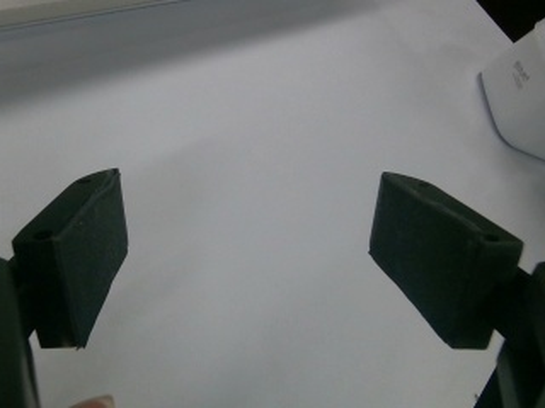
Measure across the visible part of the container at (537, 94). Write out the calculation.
Physical size ≈ 11.2 cm
Edges: (532, 31), (532, 155)
Size in pixels = 155 - 31 = 124 px
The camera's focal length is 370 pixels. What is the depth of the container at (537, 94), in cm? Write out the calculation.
Depth = focal length × physical size / size in pixels = 370 × 11.2 / 124 = 33.4 cm
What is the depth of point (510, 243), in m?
0.07
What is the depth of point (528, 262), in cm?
29.2
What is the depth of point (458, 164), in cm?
30.8
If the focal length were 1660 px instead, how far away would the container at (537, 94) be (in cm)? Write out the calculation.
Depth = focal length × physical size / size in pixels = 1660 × 11.2 / 124 = 149.9 cm
